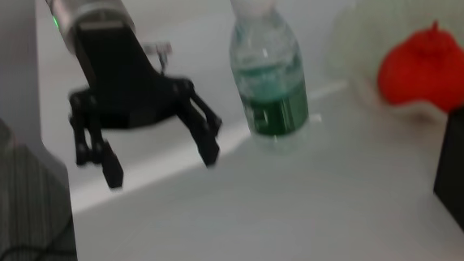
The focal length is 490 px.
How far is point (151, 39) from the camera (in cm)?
62.2
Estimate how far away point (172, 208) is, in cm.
45.5
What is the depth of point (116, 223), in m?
0.456
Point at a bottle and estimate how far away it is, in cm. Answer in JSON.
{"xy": [264, 52], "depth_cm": 38.7}
